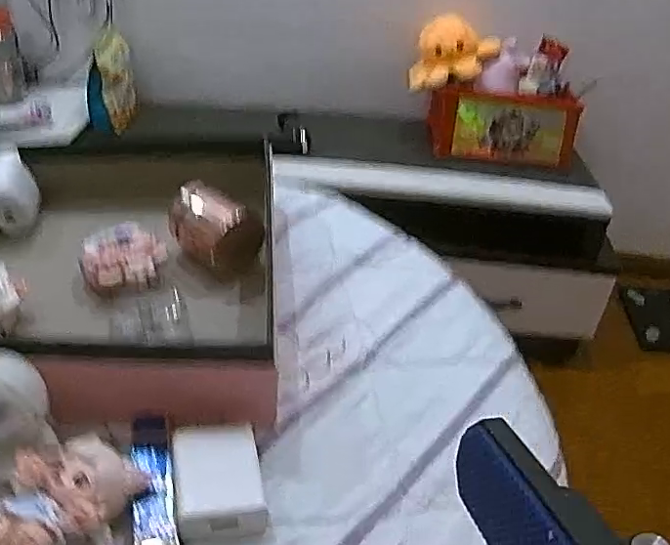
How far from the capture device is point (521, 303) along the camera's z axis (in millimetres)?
1286

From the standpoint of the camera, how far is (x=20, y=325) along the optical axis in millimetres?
338

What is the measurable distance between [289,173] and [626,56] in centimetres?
93.0

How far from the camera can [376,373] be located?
0.34 metres

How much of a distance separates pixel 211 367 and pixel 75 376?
0.07 metres

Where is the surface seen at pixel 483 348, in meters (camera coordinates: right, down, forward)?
(0.093, 0.046, 0.363)

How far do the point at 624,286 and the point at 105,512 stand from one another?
167.3cm

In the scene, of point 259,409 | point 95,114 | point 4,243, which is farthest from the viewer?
point 95,114

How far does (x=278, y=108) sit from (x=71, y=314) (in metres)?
1.18

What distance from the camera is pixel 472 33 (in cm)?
119.7

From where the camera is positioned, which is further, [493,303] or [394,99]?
[394,99]

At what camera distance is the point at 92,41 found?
4.394ft

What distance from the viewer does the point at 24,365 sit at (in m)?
0.24

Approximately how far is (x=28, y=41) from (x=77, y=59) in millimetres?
147

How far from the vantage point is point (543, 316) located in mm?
1307

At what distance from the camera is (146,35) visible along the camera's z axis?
134.5 cm

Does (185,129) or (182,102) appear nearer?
(185,129)

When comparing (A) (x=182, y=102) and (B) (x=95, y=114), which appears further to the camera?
(A) (x=182, y=102)

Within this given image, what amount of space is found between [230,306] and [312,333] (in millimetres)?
56

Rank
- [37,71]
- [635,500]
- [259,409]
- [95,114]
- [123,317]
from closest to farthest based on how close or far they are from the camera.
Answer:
[259,409] < [123,317] < [635,500] < [95,114] < [37,71]

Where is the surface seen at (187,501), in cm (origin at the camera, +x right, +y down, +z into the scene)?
(-6.0, 10.0, 24.2)

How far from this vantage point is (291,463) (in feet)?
0.94

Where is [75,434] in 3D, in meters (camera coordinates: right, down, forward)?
(-0.132, 0.086, 0.285)
